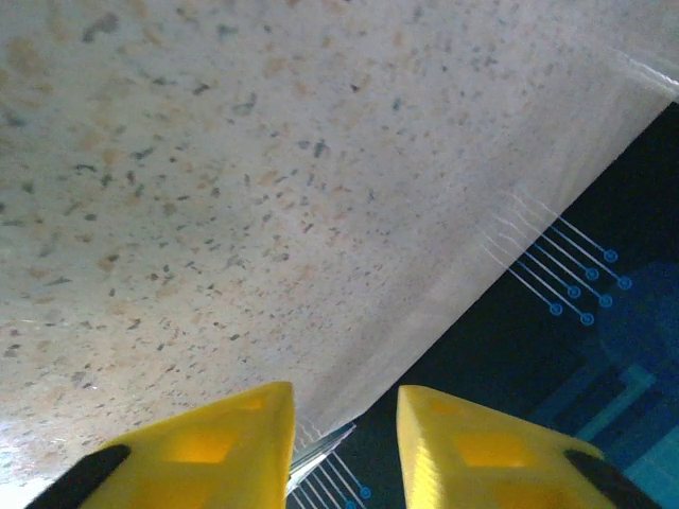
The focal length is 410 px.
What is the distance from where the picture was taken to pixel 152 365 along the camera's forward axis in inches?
4.60

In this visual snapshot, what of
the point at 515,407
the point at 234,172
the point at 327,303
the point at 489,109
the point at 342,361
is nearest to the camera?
the point at 234,172

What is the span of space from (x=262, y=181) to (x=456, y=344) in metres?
0.630

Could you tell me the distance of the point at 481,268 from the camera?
42.7cm

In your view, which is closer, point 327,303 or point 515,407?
point 327,303

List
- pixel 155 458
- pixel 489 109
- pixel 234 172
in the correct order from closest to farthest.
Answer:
pixel 155 458 < pixel 234 172 < pixel 489 109

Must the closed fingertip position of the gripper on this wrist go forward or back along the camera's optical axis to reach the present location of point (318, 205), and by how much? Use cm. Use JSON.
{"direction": "forward", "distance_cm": 2.5}

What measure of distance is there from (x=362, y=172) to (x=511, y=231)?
31.7 centimetres

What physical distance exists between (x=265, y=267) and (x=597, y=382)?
63.8cm

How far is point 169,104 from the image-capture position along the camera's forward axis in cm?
6.5

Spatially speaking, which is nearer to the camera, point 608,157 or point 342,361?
point 342,361

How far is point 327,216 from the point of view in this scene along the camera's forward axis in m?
0.126

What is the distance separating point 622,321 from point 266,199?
659 mm

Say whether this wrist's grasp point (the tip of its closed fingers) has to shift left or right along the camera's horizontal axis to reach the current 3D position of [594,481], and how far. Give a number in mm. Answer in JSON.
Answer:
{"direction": "right", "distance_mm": 33}

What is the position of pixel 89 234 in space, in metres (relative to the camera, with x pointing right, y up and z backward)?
(-0.044, 0.003, -0.072)

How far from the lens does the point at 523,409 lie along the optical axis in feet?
2.029

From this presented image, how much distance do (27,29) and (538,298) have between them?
68.7 centimetres

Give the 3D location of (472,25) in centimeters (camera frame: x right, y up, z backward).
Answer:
(3.5, 6.0, -10.8)

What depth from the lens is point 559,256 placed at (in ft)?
2.078

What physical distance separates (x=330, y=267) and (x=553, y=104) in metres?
0.144

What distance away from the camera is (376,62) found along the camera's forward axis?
0.092 m

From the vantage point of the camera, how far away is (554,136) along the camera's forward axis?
25.0 cm

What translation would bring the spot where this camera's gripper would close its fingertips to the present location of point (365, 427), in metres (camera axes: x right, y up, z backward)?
(0.043, -0.260, -0.603)

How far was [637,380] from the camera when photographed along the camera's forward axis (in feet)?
1.882

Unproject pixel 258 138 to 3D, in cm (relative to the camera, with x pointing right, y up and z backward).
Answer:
(-1.6, 2.3, -8.4)

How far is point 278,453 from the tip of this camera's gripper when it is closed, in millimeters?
23
